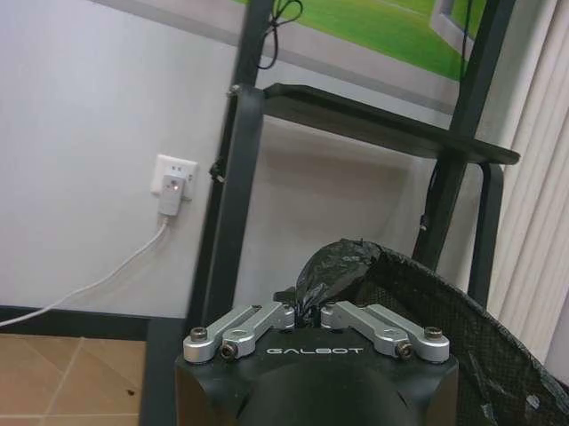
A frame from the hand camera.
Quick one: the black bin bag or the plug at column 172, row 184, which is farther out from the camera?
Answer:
the plug
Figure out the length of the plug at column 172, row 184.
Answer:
8.5 cm
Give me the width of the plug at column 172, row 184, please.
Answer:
4.5 cm
